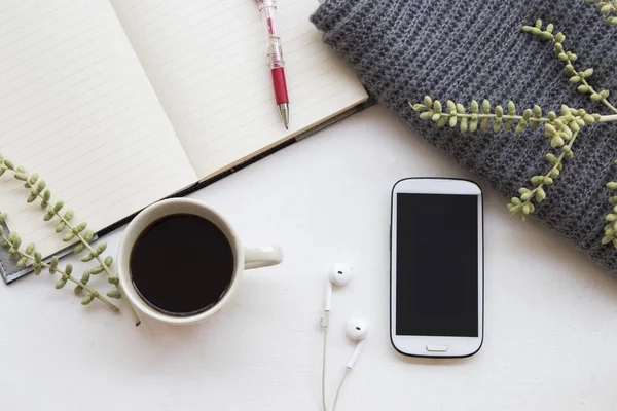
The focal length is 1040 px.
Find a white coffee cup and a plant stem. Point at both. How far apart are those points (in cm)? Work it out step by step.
White coffee cup: at (209, 215), depth ≈ 73.7 cm
Plant stem: at (86, 247), depth ≈ 77.5 cm
Difference across the image ≈ 9.8 cm
Depth difference = 77.5 - 73.7 = 3.8 cm
Straight-line distance = √(difference across the image² + depth difference²) = √(9.8² + 3.8²) = 10.5 cm
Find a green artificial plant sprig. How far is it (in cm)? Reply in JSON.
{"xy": [518, 124], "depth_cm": 72.2}
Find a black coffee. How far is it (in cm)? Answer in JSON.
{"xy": [182, 264], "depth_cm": 75.0}
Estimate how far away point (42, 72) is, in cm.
78.7
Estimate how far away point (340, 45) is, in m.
0.779
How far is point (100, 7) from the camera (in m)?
0.788
